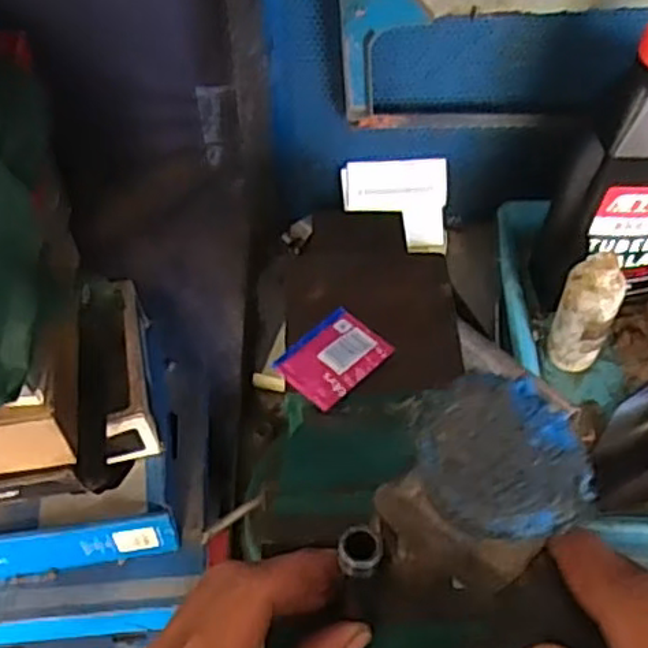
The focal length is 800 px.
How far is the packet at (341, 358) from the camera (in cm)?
46.5
